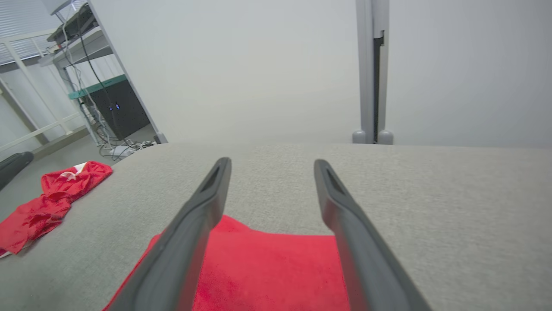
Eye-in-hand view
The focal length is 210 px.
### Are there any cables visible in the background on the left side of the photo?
Yes, several cables are visible there.

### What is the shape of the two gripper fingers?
Long and tapered

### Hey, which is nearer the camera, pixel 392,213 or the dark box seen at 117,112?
Pixel 392,213

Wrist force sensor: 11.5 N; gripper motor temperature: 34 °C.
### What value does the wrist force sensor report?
11.5 N

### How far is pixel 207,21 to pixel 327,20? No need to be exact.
0.37 meters

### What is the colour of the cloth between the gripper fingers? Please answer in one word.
Red

